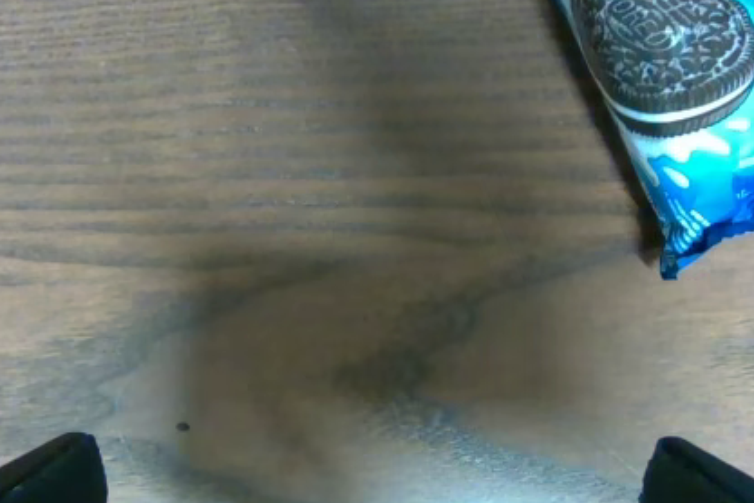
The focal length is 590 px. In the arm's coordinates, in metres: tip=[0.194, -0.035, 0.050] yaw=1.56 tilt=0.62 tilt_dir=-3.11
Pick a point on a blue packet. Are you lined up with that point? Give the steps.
Blue packet: pixel (747, 143)
Going straight down, the gripper lands at: (373, 424)
Error right in the image ≈ 0.083 m
Error up in the image ≈ 0.064 m
Image right, in the arm's axes = (cos(yaw), sin(yaw)) = (cos(1.56), sin(1.56)) = (0.011, 1.000)
Image up, in the arm's axes = (-sin(yaw), cos(yaw)) = (-1.000, 0.011)
Move = error right · image right + error up · image up = 0.083 · (0.011, 1.000) + 0.064 · (-1.000, 0.011) = (-0.063, 0.084) m
Target = tip + move = (0.194, -0.035) + (-0.063, 0.084) = (0.131, 0.049) m
Distance to move = √((-0.063)² + 0.084²) = 0.105 m
Lined up (within 0.02 m)? 0.105 ≥ 0.02, so no
